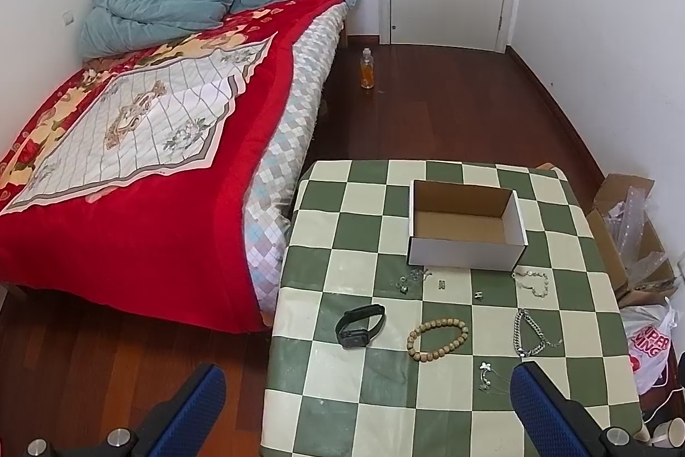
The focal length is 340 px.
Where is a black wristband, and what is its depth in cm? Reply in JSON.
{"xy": [360, 326], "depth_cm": 48.2}
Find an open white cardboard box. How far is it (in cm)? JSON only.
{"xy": [466, 226], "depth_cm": 57.9}
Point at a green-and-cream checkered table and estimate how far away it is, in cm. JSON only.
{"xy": [421, 421], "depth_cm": 40.6}
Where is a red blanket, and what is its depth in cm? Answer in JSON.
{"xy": [170, 233], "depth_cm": 55.5}
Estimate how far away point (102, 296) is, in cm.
71.2
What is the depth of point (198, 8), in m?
1.239
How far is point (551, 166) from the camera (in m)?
0.731
